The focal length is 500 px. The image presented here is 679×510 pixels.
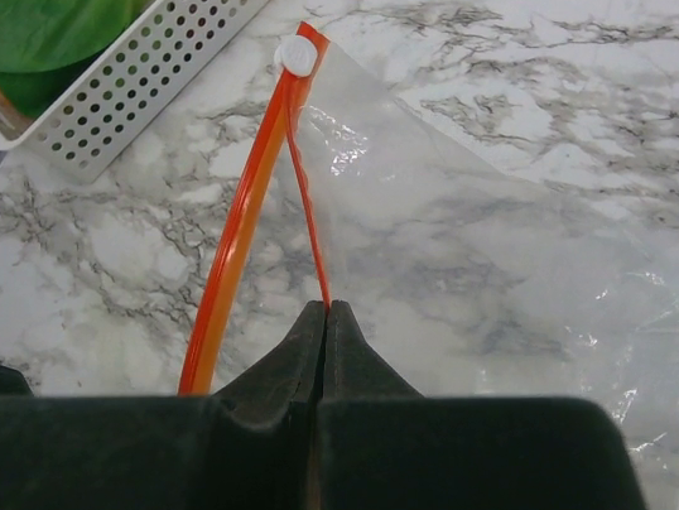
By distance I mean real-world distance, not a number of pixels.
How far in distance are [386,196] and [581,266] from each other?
0.143 meters

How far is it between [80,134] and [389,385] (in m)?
0.422

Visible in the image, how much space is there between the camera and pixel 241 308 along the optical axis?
373 mm

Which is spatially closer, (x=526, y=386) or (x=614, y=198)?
(x=526, y=386)

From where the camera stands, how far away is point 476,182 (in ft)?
1.167

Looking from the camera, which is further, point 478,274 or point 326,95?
point 326,95

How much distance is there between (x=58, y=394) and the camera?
392 millimetres

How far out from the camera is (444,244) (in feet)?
1.136

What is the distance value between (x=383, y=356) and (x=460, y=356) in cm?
5.0

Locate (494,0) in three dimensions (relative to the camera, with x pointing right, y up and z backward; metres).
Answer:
(0.130, 0.214, -0.408)

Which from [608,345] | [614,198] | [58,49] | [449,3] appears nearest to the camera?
[608,345]

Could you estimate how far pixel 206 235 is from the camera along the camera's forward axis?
405 millimetres

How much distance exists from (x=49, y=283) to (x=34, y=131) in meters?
0.130

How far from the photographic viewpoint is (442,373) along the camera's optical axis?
317 millimetres

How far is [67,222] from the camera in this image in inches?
17.80

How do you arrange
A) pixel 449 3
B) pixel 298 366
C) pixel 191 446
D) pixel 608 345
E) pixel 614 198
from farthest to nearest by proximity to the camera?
pixel 449 3 > pixel 614 198 > pixel 608 345 > pixel 298 366 > pixel 191 446

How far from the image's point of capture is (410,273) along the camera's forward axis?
1.135 ft

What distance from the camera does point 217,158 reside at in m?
0.430

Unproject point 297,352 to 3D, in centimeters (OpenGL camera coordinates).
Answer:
(-0.9, -2.0, -10.2)

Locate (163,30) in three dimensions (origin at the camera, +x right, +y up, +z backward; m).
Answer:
(-0.148, 0.188, -0.415)

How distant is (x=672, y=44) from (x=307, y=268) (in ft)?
1.028

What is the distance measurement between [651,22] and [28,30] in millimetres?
464

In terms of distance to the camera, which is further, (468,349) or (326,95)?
(326,95)
